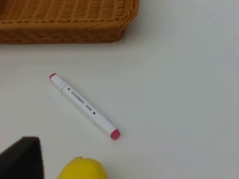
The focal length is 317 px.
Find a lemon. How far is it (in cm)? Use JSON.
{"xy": [82, 177], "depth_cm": 33.6}
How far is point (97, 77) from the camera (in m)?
0.492
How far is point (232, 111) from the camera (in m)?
0.438
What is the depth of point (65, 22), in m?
0.481
